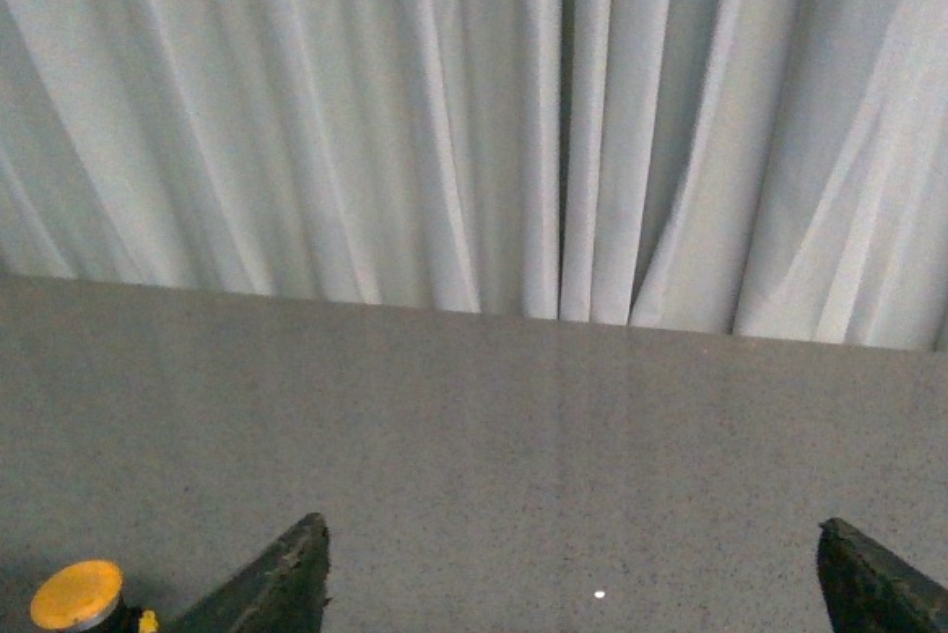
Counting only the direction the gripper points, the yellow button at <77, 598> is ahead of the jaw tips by 0.131 meters.
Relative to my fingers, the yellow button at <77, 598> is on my left.
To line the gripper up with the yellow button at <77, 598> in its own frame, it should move 0.213 meters left and 0.161 meters down.
